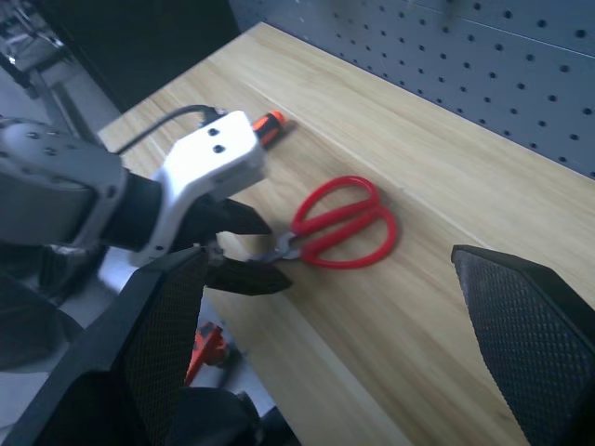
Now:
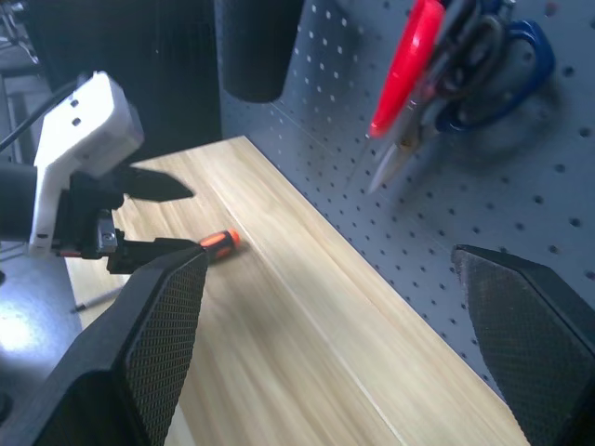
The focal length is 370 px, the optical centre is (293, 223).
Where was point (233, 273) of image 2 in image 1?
[287, 152]
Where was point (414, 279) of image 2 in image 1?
[484, 94]
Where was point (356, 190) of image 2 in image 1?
[394, 18]
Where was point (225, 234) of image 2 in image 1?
[268, 116]
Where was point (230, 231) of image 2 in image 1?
[272, 113]
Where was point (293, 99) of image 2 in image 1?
out of view
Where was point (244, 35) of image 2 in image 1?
out of view
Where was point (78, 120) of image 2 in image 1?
moved
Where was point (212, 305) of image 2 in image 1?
[275, 186]
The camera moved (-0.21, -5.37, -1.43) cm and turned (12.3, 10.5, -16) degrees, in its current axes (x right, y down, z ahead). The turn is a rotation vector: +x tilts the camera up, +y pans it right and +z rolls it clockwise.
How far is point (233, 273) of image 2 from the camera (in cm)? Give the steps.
In image 1: (287, 152)
Lens distortion: small
Without the rotation = (287, 152) rotated by (-12.3, -10.5, 16) degrees = (228, 223)
Parallax in y = 223 - 273 = -50 px
Pixels from centre = 223 - 223 = 0 px
Depth = (focal length · move down - pixels from centre · move ahead) / parallax = (370 · (-5.37) - 0 · (-1.43)) / (-50) = (-1986.9 - 0) / (-50) = -1986.9 / (-50) = 39.7 cm
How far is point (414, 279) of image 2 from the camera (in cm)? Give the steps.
In image 1: (484, 94)
Lens distortion: small
Without the rotation = (484, 94) rotated by (-12.3, -10.5, 16) degrees = (415, 225)
Parallax in y = 225 - 279 = -54 px
Pixels from centre = 225 - 223 = 2 px
Depth = (focal length · move down - pixels from centre · move ahead) / parallax = (370 · (-5.37) - 2 · (-1.43)) / (-54) = (-1986.9 - (-2.86)) / (-54) = -1984.04 / (-54) = 36.7 cm
